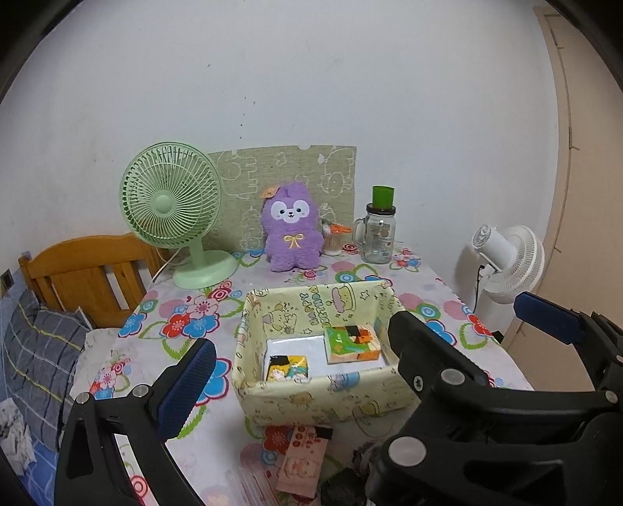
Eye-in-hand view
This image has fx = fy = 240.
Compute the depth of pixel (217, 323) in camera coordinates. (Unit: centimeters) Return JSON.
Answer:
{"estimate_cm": 39}
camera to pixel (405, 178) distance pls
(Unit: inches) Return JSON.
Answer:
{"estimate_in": 25}
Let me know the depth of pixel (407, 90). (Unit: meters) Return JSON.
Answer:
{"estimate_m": 0.49}
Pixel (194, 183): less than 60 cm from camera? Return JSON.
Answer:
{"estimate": true}
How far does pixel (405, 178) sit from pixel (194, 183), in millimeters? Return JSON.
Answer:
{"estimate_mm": 558}
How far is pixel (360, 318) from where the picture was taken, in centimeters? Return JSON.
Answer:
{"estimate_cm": 35}
